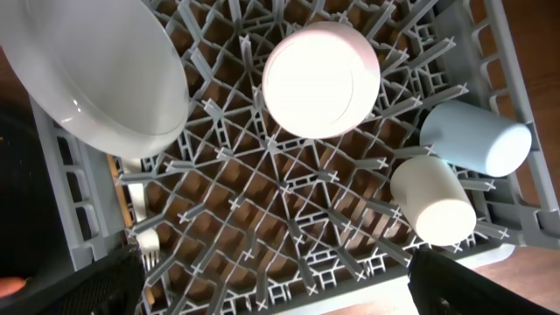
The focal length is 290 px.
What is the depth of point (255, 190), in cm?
37.6
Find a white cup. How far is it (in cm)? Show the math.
Position in the image: (434, 201)
Endpoints: (405, 162), (462, 239)
Span in the image = sqrt((462 - 405)^2 + (239 - 162)^2) = 96 px
Actual span: about 10.0 cm
Depth = focal length * actual span / span in the image = 290 * 10.0 / 96 = 30.2 cm
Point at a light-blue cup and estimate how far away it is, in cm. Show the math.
Position in the image: (478, 138)
Endpoints: (466, 168), (485, 109)
Span in the image = sqrt((485 - 466)^2 + (168 - 109)^2) = 62 px
Actual span: about 6.8 cm
Depth = focal length * actual span / span in the image = 290 * 6.8 / 62 = 31.8 cm
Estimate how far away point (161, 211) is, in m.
0.371
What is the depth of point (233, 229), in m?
0.376
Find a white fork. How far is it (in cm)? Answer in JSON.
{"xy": [148, 240], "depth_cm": 34.4}
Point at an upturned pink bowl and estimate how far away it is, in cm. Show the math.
Position in the image: (321, 79)
Endpoints: (268, 110), (375, 53)
Span in the image = sqrt((375 - 268)^2 + (110 - 53)^2) = 121 px
Actual span: about 11.2 cm
Depth = focal length * actual span / span in the image = 290 * 11.2 / 121 = 26.8 cm
